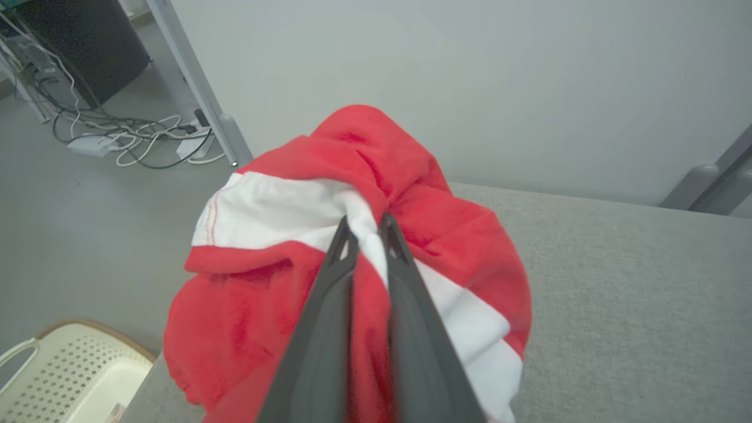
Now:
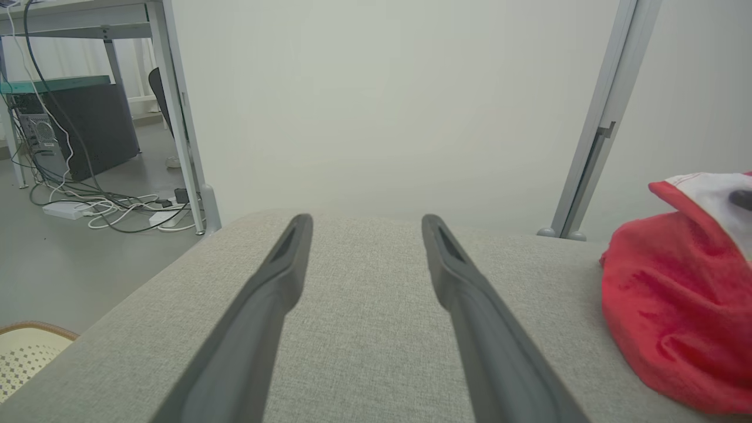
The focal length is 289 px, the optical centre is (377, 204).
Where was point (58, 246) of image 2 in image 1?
[94, 191]
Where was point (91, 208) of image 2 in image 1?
[115, 142]
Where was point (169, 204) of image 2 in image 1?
[193, 130]
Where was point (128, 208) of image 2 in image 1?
[151, 138]
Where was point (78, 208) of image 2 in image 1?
[101, 143]
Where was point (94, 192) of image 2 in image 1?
[114, 119]
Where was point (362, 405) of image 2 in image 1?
out of view
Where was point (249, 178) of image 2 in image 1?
[275, 103]
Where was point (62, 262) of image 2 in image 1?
[102, 210]
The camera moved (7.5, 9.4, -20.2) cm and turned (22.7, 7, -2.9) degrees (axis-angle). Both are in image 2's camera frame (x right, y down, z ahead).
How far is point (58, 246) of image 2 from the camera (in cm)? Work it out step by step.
Same point in image 1: (94, 191)
Lens distortion: too large to triangulate
Estimated depth: about 96.6 cm
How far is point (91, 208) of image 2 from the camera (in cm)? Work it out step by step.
Same point in image 1: (115, 142)
Lens distortion: too large to triangulate
Estimated depth: about 116.7 cm
